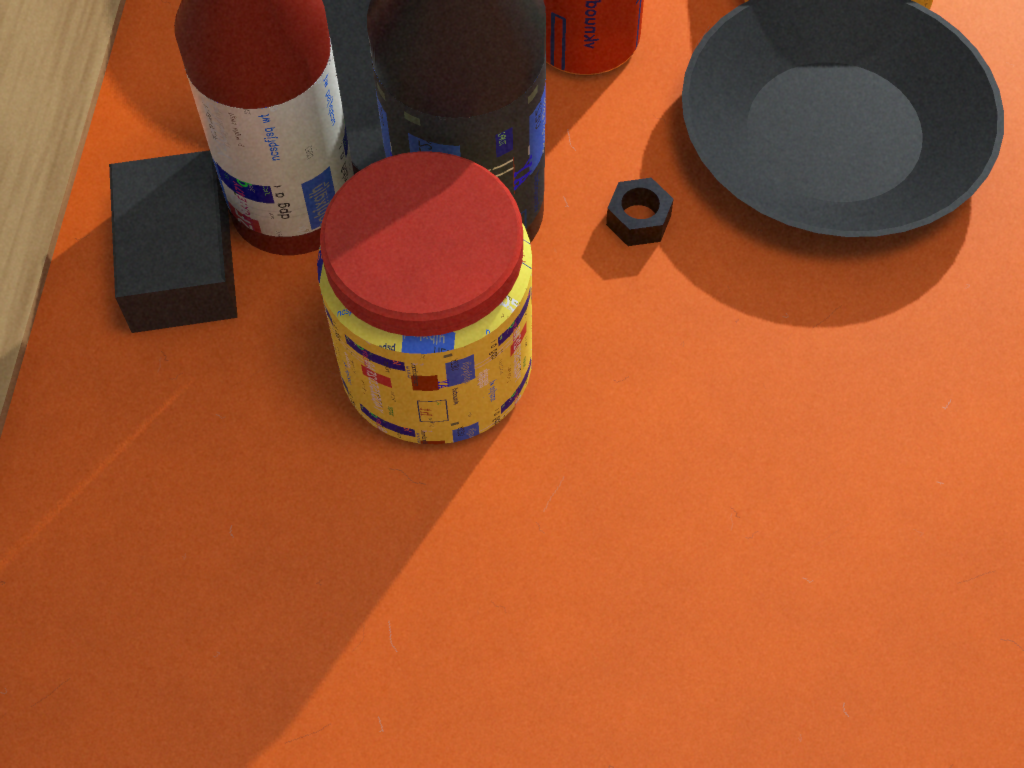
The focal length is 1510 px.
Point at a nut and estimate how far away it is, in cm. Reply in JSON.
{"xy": [643, 197], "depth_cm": 67.4}
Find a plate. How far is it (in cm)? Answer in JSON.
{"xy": [843, 113], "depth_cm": 69.8}
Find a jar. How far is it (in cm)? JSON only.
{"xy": [428, 296], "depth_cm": 54.0}
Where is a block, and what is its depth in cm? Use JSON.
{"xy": [171, 242], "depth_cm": 63.5}
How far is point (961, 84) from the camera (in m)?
0.690
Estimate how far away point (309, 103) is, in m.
0.590
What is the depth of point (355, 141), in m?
0.689
